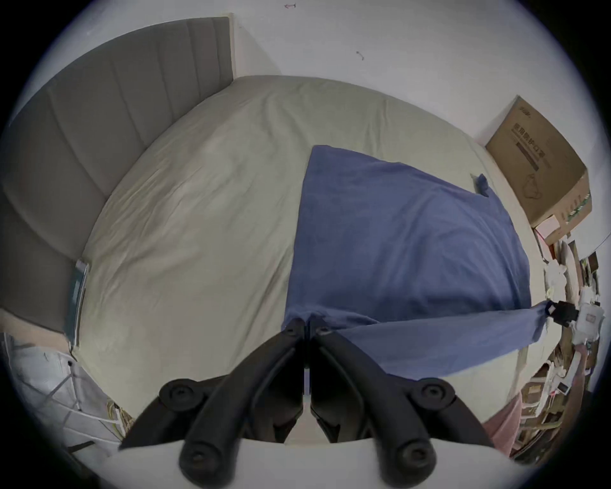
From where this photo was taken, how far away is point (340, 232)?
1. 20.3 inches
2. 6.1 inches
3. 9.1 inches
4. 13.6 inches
3. 9.1 inches

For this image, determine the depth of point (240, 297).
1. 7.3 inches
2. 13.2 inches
1. 7.3 inches

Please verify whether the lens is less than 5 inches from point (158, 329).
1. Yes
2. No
2. No

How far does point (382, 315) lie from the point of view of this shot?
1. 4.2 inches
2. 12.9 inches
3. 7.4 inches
3. 7.4 inches

